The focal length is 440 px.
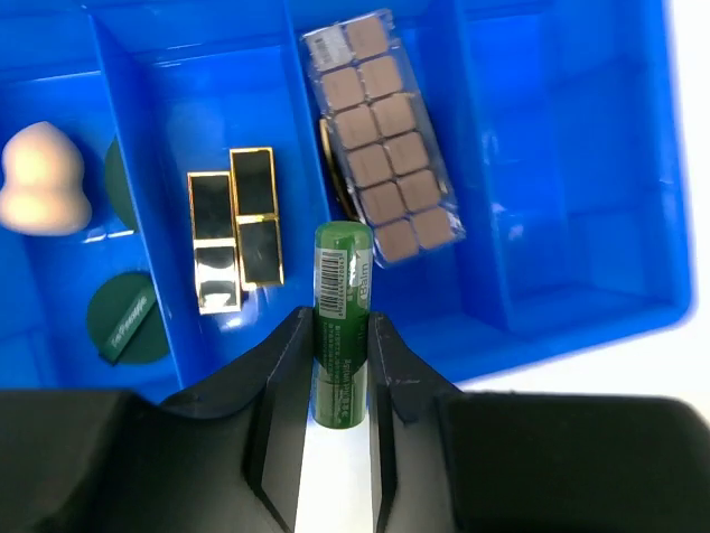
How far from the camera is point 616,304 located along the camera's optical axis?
23.8 cm

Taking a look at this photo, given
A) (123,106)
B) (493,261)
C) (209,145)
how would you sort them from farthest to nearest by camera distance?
(209,145) > (493,261) > (123,106)

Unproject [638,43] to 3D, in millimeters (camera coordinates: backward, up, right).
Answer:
(-209, 107, 136)

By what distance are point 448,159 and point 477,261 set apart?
0.201 ft

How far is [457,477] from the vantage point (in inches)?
1.25

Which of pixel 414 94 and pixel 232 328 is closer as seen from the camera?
pixel 414 94

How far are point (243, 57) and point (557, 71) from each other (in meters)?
0.189

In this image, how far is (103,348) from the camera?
23.6cm

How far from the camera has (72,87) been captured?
0.769 ft

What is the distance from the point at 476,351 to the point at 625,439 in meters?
0.185

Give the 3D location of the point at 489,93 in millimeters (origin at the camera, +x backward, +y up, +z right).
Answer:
(-275, 108, 84)

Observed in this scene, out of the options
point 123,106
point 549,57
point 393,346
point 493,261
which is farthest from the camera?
point 549,57

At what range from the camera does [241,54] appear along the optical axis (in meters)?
0.246

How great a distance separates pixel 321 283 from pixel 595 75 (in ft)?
0.685

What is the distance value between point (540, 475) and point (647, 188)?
240 mm

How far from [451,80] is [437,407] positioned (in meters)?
0.226

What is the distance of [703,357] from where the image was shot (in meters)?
0.323

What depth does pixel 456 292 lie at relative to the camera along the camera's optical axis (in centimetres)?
27.9

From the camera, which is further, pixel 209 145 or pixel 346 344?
pixel 209 145

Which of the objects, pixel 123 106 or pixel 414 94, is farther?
pixel 414 94

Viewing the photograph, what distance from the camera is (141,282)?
24.0cm

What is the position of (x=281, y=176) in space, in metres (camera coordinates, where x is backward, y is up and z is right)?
(-0.256, 0.052, -0.043)

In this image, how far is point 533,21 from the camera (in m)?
0.274
